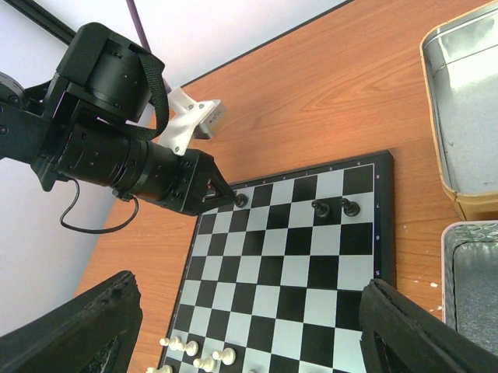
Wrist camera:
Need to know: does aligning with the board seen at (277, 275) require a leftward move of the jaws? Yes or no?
No
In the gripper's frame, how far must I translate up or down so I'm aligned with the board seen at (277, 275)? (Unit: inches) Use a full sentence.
In gripper coordinates, the vertical correction needed to align with the board seen at (277, 275) is 6.5 inches down.
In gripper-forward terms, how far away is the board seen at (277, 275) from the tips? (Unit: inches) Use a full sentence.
Along the gripper's pointing direction, the board seen at (277, 275) lies ahead of the fingertips by 6.9 inches.
